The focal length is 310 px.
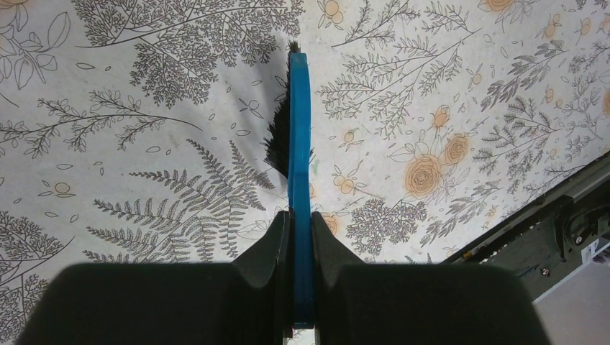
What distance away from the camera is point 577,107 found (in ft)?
1.08

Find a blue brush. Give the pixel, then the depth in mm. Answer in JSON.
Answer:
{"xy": [298, 129], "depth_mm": 148}

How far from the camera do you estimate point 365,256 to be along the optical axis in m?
0.29

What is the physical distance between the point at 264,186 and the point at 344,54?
0.378 feet

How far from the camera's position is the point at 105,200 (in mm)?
203

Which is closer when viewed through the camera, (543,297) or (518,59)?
(518,59)

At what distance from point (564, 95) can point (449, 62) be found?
0.517ft

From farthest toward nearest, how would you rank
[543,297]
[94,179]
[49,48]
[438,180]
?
[543,297], [438,180], [94,179], [49,48]

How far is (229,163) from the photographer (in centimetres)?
22.2

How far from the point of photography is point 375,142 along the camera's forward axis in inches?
10.15

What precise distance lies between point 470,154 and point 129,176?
29.1cm

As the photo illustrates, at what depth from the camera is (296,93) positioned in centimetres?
15.2

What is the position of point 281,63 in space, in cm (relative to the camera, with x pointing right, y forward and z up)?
(-1.7, 21.4, 7.8)

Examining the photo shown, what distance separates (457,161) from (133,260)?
289 mm

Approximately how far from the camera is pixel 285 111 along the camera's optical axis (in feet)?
0.74

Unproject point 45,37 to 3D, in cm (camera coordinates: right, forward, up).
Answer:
(-14.3, 16.8, 7.6)

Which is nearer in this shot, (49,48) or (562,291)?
(49,48)

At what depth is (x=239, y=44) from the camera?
202 mm
